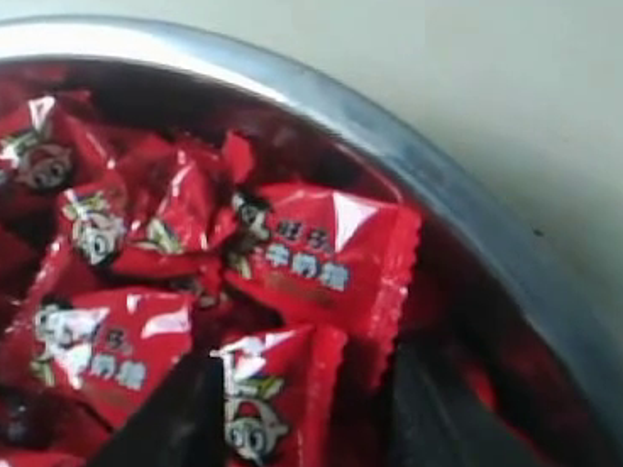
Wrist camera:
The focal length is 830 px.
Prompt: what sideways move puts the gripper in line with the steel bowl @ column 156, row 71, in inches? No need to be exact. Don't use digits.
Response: Left by one inch

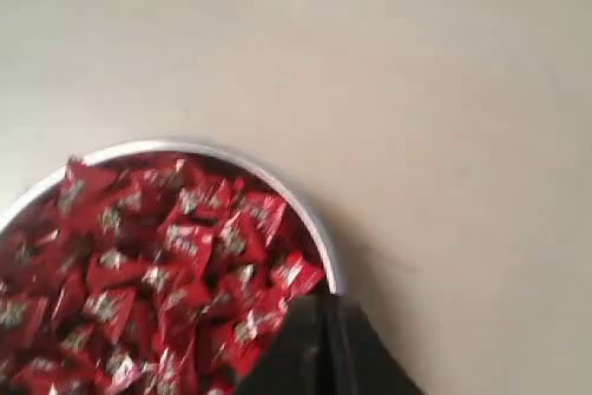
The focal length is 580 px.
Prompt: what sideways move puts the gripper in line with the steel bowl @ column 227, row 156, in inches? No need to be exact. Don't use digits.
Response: Left by two inches

